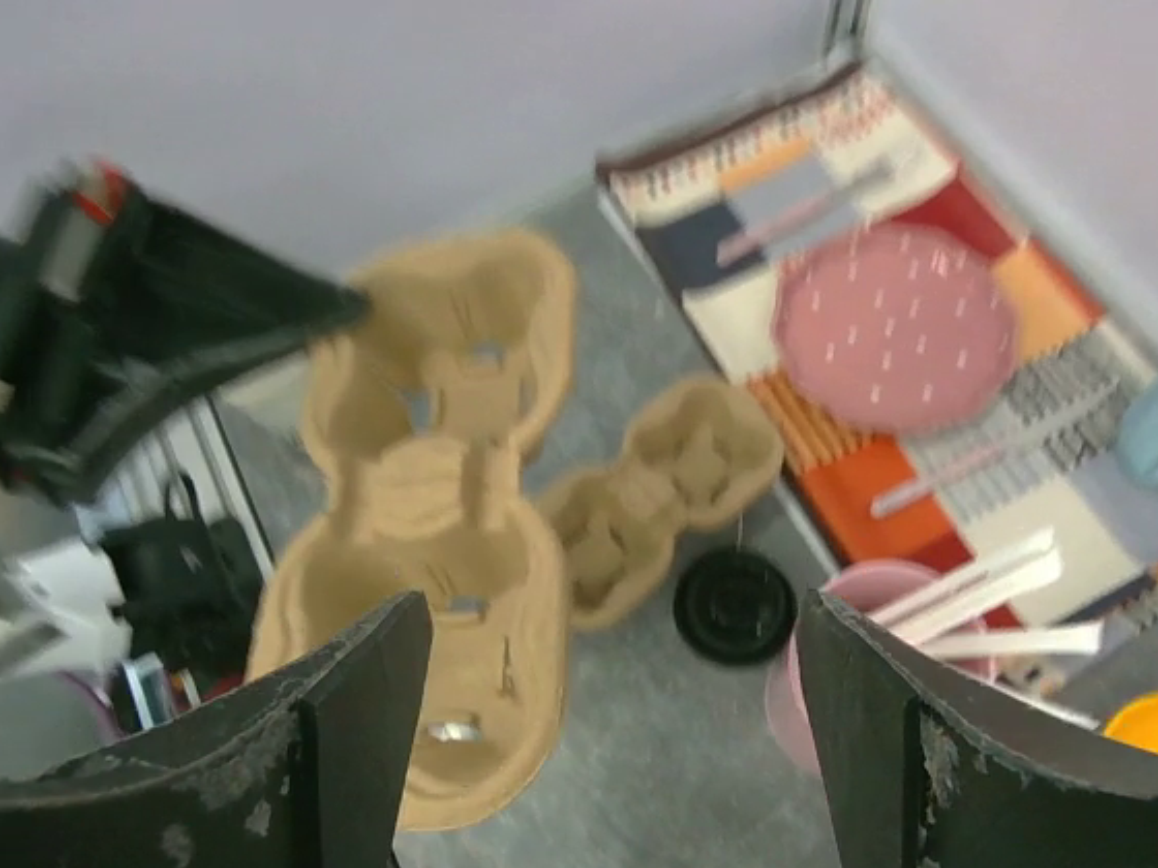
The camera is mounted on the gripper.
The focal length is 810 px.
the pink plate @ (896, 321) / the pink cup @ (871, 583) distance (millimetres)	298
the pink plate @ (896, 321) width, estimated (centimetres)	19.2
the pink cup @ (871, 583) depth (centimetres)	46.1
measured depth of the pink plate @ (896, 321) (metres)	0.670
